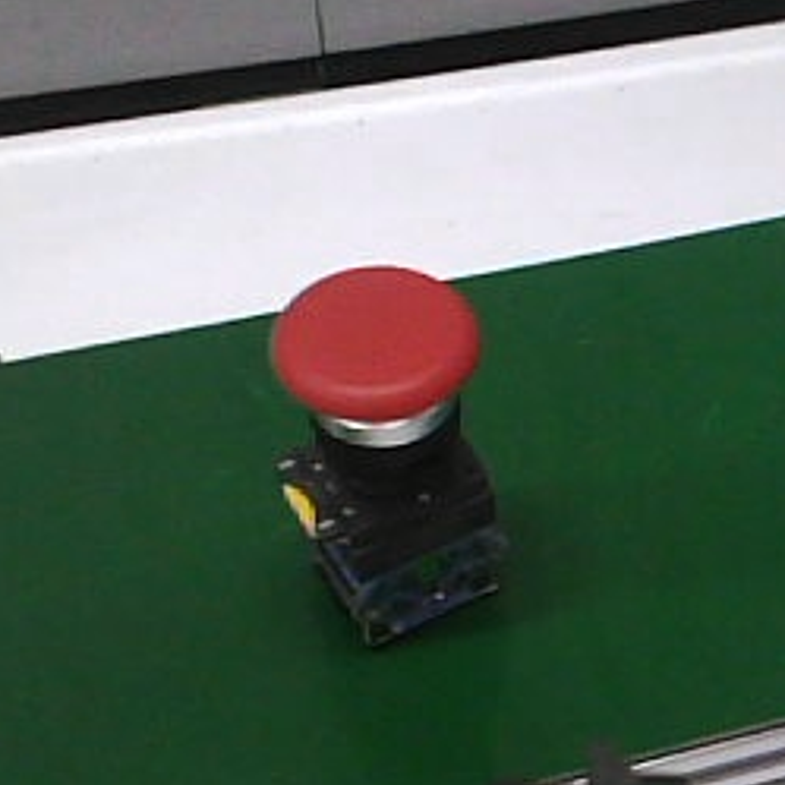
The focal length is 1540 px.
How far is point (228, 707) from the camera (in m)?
0.319
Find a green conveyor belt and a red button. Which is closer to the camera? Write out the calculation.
Green conveyor belt: at (11, 657), depth ≈ 32.7 cm
Red button: at (379, 342), depth ≈ 27.8 cm
Depths: 27.8 < 32.7
Closer to the camera: red button
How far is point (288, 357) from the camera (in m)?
0.276
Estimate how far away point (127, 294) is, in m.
0.498
